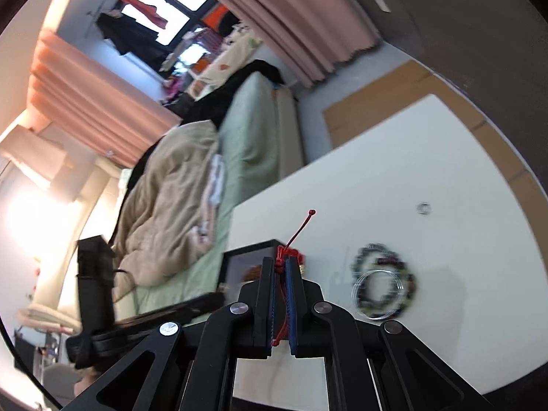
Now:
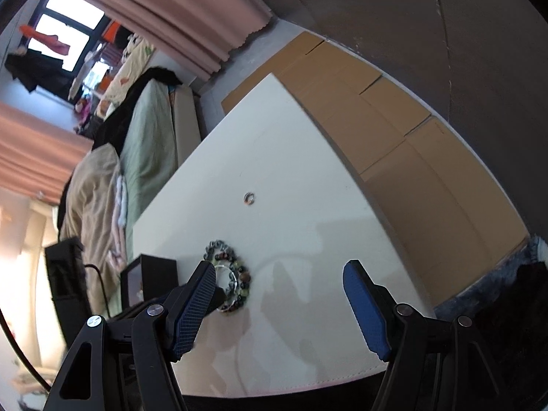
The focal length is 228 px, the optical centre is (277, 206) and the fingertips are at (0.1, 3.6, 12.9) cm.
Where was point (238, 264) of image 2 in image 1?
[407, 272]
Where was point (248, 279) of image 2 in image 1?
[413, 289]
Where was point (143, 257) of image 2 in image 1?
[275, 243]
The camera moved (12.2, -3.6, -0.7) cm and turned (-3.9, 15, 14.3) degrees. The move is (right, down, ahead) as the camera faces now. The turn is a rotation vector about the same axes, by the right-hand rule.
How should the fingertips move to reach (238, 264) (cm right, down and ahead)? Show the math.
In image 1: (407, 272)
Lens distortion: too large to triangulate
Estimated depth ≈ 22.5 cm
Right of the camera ≈ -4.0 cm
Down from the camera ≈ 6.0 cm
From the fingertips = (right, down, depth) - fingertips = (-4.0, 6.0, 22.5) - (0.1, 3.6, 12.9) = (-4.1, 2.4, 9.6) cm
Between the fingers? no
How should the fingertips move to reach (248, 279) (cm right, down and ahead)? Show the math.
In image 1: (413, 289)
Lens distortion: too large to triangulate
Estimated depth ≈ 21.6 cm
Right of the camera ≈ -2.9 cm
Down from the camera ≈ 7.2 cm
From the fingertips = (right, down, depth) - fingertips = (-2.9, 7.2, 21.6) - (0.1, 3.6, 12.9) = (-3.0, 3.6, 8.7) cm
Between the fingers? no
